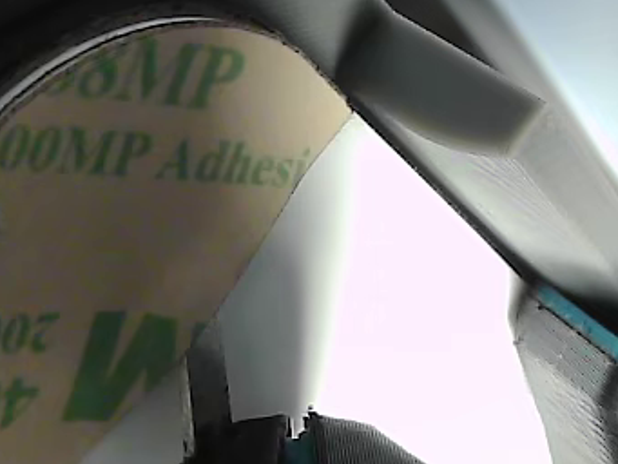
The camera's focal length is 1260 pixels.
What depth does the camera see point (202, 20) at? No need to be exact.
approx. 10 cm
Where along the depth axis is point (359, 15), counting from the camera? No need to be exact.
approx. 12 cm
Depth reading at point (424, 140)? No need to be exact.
approx. 12 cm
